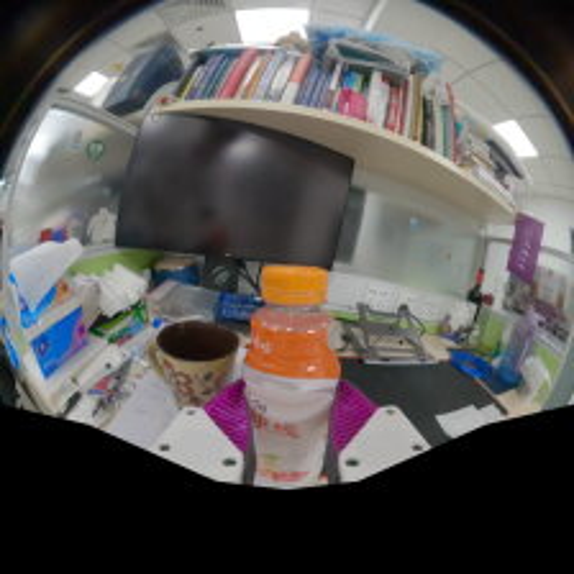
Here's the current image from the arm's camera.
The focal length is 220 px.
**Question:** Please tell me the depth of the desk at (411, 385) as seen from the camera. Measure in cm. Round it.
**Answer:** 37

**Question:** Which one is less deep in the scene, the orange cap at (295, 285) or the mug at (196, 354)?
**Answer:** orange cap

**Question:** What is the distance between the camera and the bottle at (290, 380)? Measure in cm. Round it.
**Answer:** 10

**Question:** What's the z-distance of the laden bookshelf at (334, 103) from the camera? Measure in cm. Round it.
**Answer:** 38

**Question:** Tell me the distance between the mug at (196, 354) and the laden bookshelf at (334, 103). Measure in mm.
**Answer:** 565

